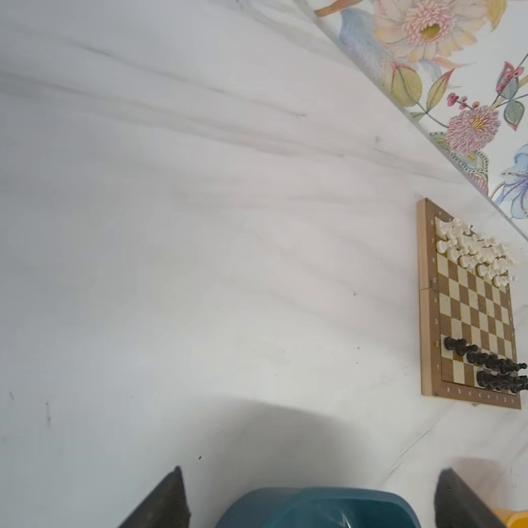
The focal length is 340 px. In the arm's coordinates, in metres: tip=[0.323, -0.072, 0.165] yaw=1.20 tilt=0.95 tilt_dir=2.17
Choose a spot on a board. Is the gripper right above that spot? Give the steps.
Board: at (428, 296)
Where the gripper would land: (149, 441)
Offset right in the picture ≈ 0.301 m
Offset up in the picture ≈ 0.135 m
Picture right, in the arm's axes = (cos(yaw), sin(yaw)) = (cos(1.20), sin(1.20)) = (0.362, 0.932)
Picture up, in the arm's axes = (-sin(yaw), cos(yaw)) = (-0.932, 0.362)
Move = offset right × picture right + offset up × picture up = 0.301 × (0.362, 0.932) + 0.135 × (-0.932, 0.362) = (-0.017, 0.329) m
Target = tip + move = (0.323, -0.072) + (-0.017, 0.329) = (0.306, 0.257) m
Distance to move = √((-0.017)² + 0.329²) = 0.329 m
Lined up (within 0.02 m)? 0.329 ≥ 0.02, so no
